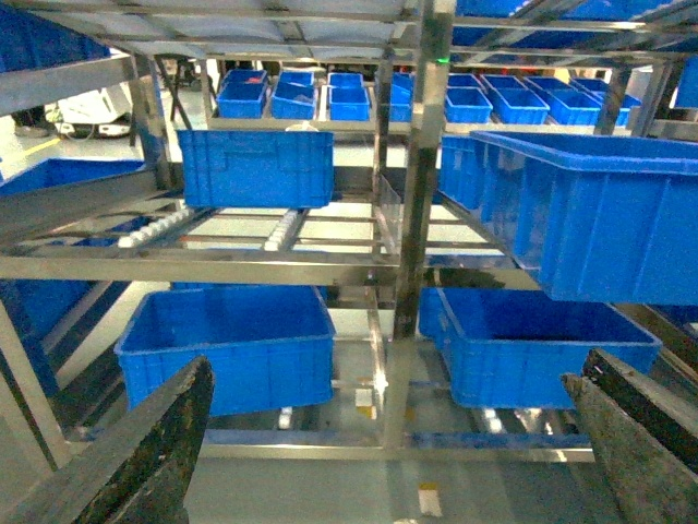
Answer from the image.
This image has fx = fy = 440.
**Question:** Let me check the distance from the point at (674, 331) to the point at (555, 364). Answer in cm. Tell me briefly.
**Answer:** Looks like 45.5 cm.

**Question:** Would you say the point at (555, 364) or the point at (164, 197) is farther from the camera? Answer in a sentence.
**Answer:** The more distant is the point at (164, 197).

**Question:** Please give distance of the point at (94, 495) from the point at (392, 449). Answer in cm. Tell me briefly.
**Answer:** Approximately 88.0 cm.

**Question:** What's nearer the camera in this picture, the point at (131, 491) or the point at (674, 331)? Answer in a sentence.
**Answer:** It's the point at (131, 491).

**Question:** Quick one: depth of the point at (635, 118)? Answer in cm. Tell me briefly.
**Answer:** Estimated at 128.7 cm.

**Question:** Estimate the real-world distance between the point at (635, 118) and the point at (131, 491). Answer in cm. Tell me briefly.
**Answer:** ~156.1 cm

